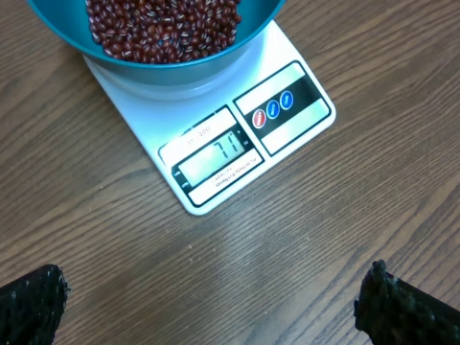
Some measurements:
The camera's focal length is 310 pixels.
fingertips → the scale at pixel (219, 126): 17 cm
TCP to the display at pixel (223, 149) along tool axis: 16 cm
